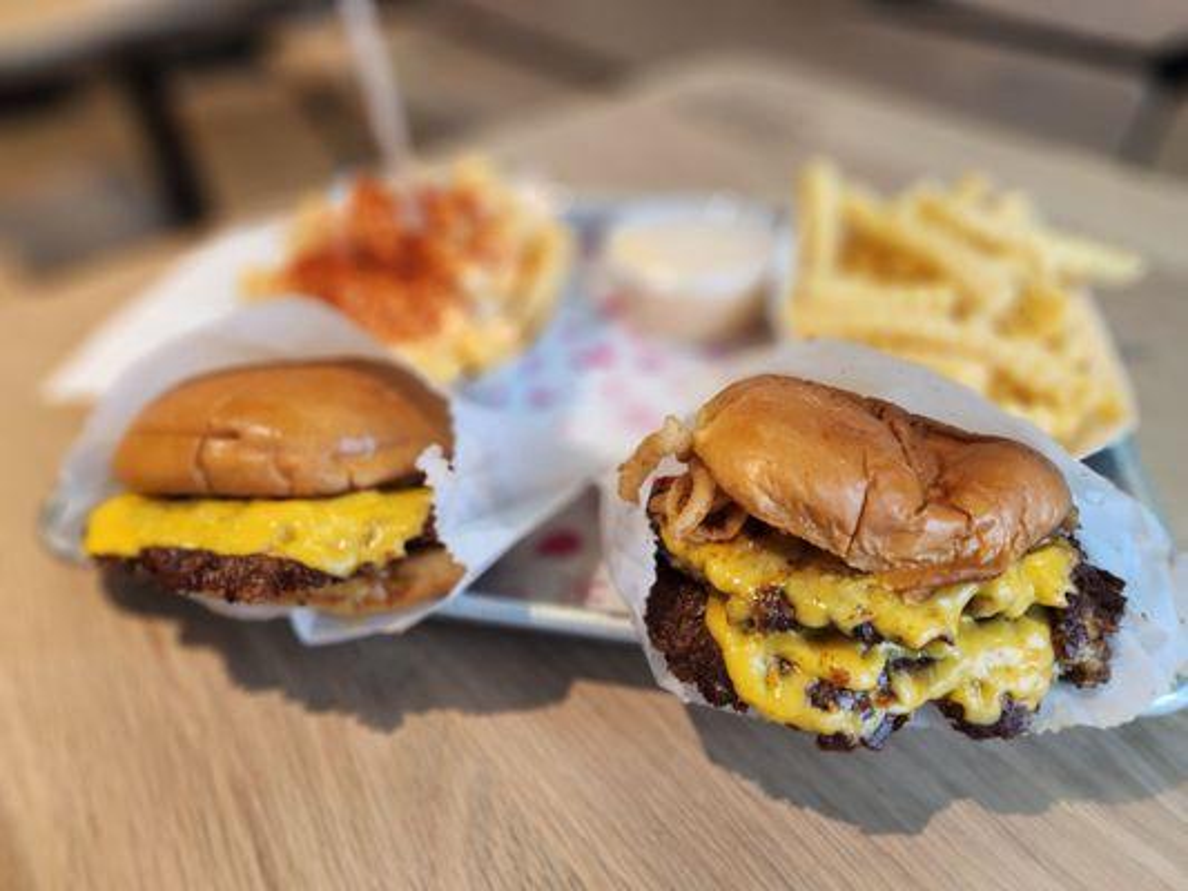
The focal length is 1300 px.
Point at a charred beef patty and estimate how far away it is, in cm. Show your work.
Pixel: (778, 615)
Opposite edges: (649, 638), (1108, 655)
Apparent size = sqrt((1108 - 649)**2 + (655 - 638)**2) = 459 px
True size ~ 12.3 cm
Distance = focal length * true size / apparent size = 1300 * 12.3 / 459 = 34.8 cm
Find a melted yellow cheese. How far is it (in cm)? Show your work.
Pixel: (868, 593)
Opposite edges: (667, 549), (1064, 602)
Apparent size = sqrt((1064 - 667)**2 + (602 - 549)**2) = 401 px
True size ~ 10.3 cm
Distance = focal length * true size / apparent size = 1300 * 10.3 / 401 = 33.4 cm
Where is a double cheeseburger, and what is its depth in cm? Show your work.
Pixel: (865, 564)
Opposite edges: (620, 493), (1111, 631)
Apparent size = sqrt((1111 - 620)**2 + (631 - 493)**2) = 510 px
True size ~ 13.1 cm
Distance = focal length * true size / apparent size = 1300 * 13.1 / 510 = 33.4 cm
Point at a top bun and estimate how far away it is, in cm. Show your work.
Pixel: (877, 482)
Opposite edges: (698, 428), (1050, 531)
Apparent size = sqrt((1050 - 698)**2 + (531 - 428)**2) = 367 px
True size ~ 9.3 cm
Distance = focal length * true size / apparent size = 1300 * 9.3 / 367 = 32.9 cm
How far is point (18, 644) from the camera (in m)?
0.437
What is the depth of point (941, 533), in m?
0.320
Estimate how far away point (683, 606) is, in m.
0.355
